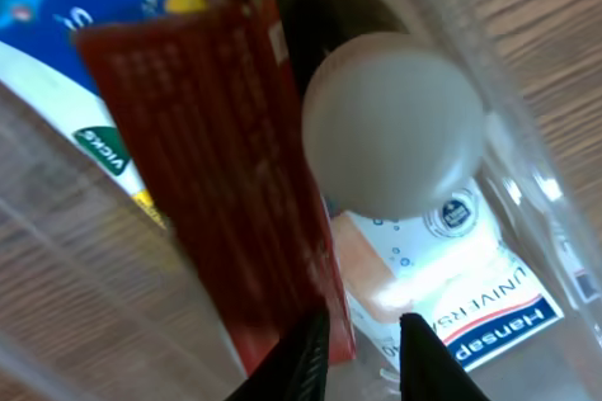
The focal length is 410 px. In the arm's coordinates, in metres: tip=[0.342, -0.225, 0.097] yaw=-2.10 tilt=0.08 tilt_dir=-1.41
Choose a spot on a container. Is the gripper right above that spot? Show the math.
Container: at (88, 331)
Going straight down, the gripper lands at: (349, 210)
Offset right in the picture ≈ -0.140 m
Offset up in the picture ≈ -0.093 m
Picture right, in the arm's axes = (cos(yaw), sin(yaw)) = (cos(-2.10), sin(-2.10)) = (-0.505, -0.863)
Picture up, in the arm's axes = (-sin(yaw), cos(yaw)) = (0.863, -0.505)
Move = offset right × picture right + offset up × picture up = -0.140 × (-0.505, -0.863) + (-0.093) × (0.863, -0.505) = (-0.010, 0.168) m
Goal = tip + move = (0.342, -0.225) + (-0.010, 0.168) = (0.332, -0.057) m
Length of the move = √((-0.010)² + 0.168²) = 0.168 m
Lined up (within 0.02 m)? 0.168 ≥ 0.02, so no
